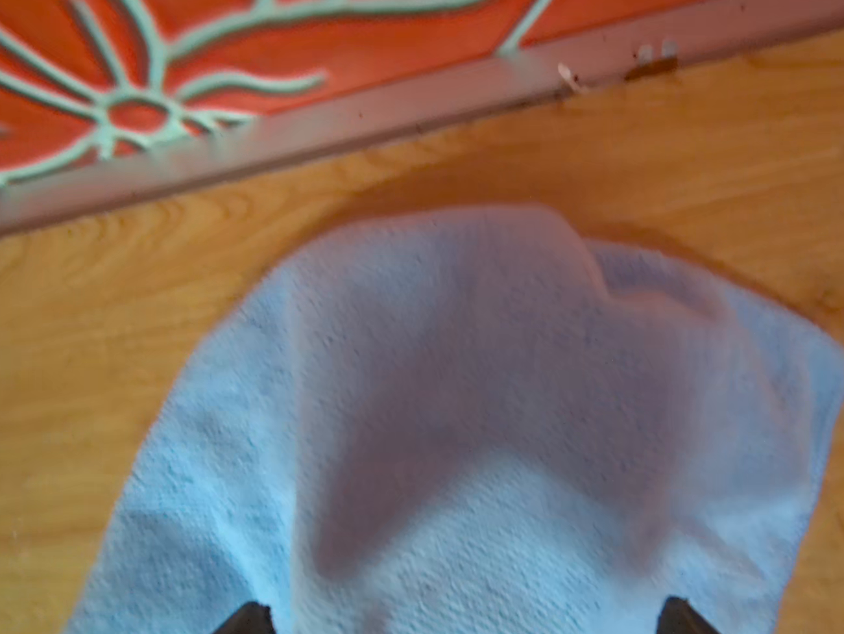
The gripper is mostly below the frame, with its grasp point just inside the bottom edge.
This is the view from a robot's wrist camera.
The blue cloth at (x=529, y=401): nearer than 100 mm to the end effector's fingertips? -> yes
